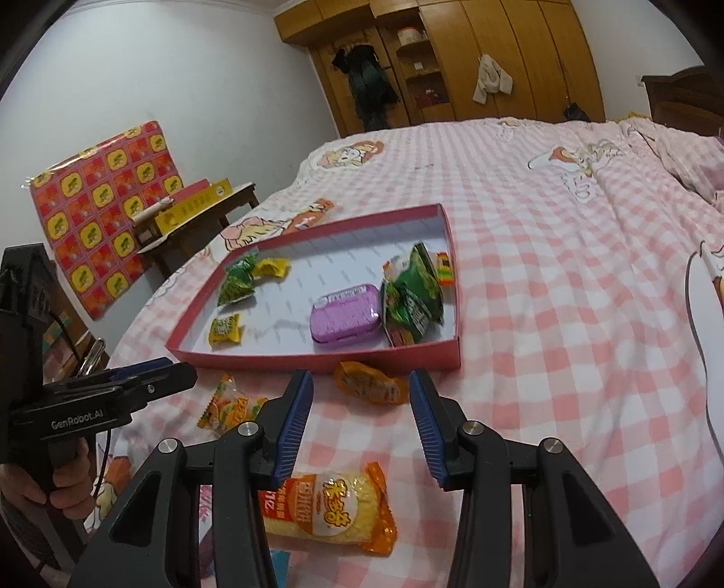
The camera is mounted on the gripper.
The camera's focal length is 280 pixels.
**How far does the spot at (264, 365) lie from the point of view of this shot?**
19.8 centimetres.

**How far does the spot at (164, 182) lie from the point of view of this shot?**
117.4 centimetres.

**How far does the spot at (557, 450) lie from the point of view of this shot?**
6.0 centimetres.

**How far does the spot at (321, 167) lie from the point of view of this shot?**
92.3 centimetres.

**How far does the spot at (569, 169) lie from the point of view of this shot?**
37.2 centimetres.

